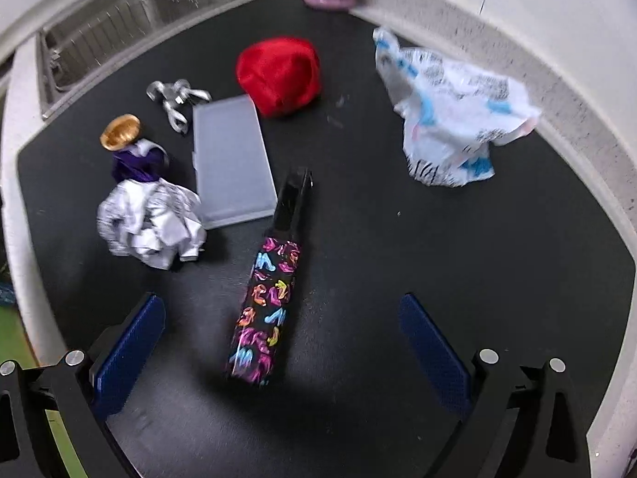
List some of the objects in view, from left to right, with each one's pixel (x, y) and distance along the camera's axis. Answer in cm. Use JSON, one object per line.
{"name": "crumpled white paper", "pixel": [154, 223], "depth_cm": 14.1}
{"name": "silver metal faucet handle", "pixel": [172, 96], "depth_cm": 22.8}
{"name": "translucent plastic box", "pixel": [235, 183], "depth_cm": 18.3}
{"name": "black patterned lighter", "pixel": [257, 333], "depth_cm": 12.8}
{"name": "red cloth", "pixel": [281, 76], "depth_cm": 18.4}
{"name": "crumpled plastic bag", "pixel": [452, 111], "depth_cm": 13.9}

